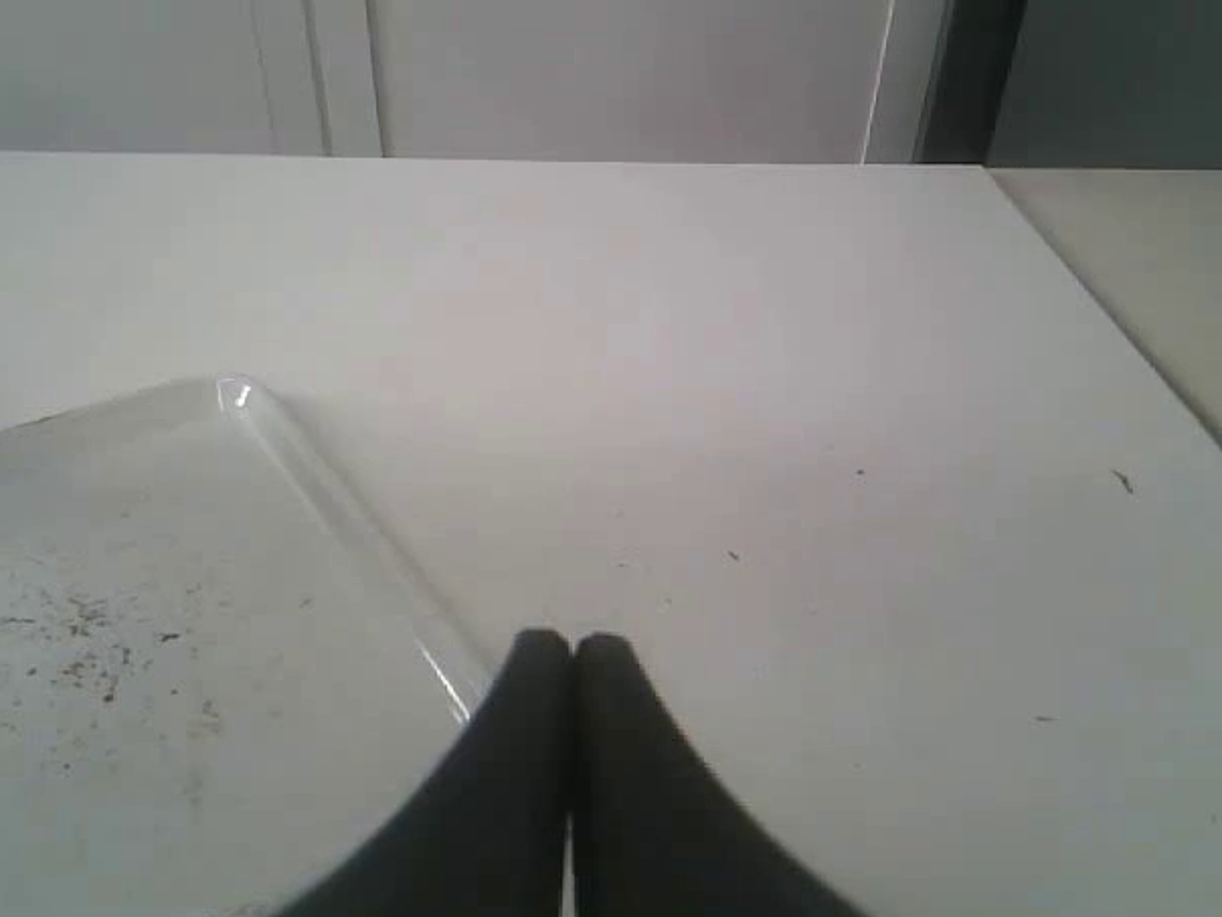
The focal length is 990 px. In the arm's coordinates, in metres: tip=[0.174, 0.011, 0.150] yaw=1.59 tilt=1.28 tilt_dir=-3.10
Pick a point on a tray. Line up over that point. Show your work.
Tray: at (195, 677)
Spot straight below the gripper: below the image
Gap right in the image ≈ -0.122 m
Gap up in the image ≈ 0.133 m
Image right, in the arm's axes = (cos(yaw), sin(yaw)) = (cos(1.59), sin(1.59)) = (-0.019, 1.000)
Image up, in the arm's axes = (-sin(yaw), cos(yaw)) = (-1.000, -0.019)
Move = gap right × image right + gap up × image up = -0.122 × (-0.019, 1.000) + 0.133 × (-1.000, -0.019) = (-0.131, -0.125) m
Target = tip + move = (0.174, 0.011) + (-0.131, -0.125) = (0.043, -0.114) m
Distance to move = √((-0.131)² + (-0.125)²) = 0.181 m
Lined up before moving (within 0.02 m)? 0.181 ≥ 0.02, so no
